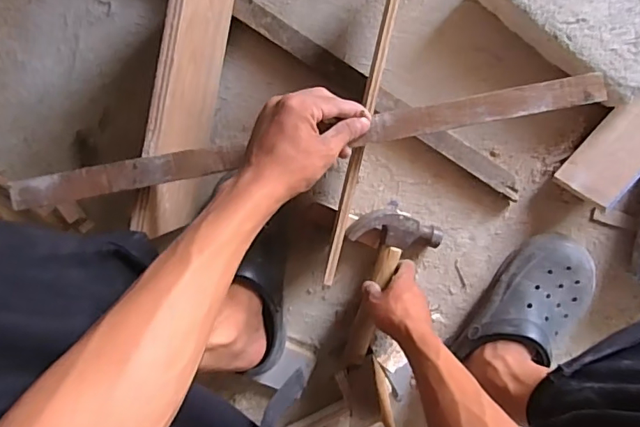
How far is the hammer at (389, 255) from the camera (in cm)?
65.4
